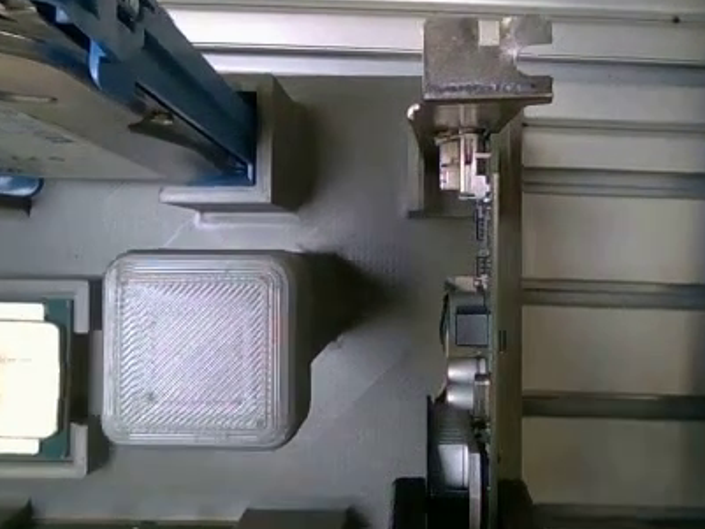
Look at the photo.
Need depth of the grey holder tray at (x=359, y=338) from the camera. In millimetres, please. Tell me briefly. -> The camera sees the grey holder tray at (x=359, y=338) at a depth of 240 mm.
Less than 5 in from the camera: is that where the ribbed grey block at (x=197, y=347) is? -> yes
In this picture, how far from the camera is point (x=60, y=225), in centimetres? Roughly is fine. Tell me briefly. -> From the lens, point (x=60, y=225) is about 25 cm away.
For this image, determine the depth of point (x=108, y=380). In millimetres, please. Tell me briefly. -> The range from the camera to point (x=108, y=380) is 102 mm.
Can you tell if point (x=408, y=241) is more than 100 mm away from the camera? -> yes
